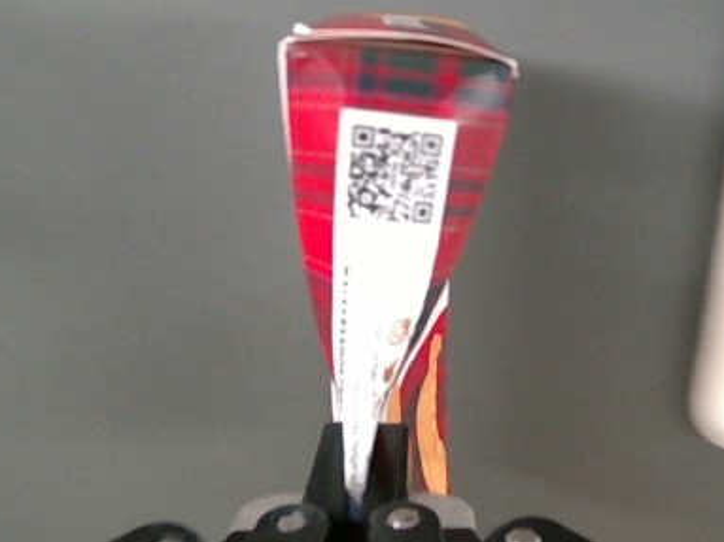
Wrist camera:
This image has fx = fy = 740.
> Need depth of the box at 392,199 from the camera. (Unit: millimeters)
About 125 mm
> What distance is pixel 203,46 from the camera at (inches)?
About 13.5 in
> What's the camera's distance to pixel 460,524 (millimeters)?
About 128 mm
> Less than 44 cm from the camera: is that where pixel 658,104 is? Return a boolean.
True
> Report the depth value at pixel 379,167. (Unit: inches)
About 4.9 in
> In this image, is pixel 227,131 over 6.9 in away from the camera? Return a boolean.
True
